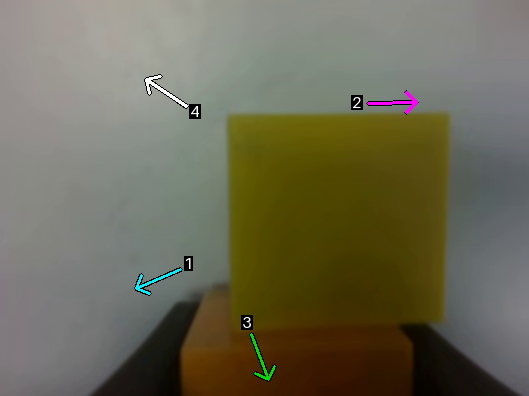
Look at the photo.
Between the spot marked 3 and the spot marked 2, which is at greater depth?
The spot marked 2.
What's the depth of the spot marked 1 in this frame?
Approximately 0.13 m.
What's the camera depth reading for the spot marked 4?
Approximately 0.12 m.
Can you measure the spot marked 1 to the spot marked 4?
Approximately 0.06 m.
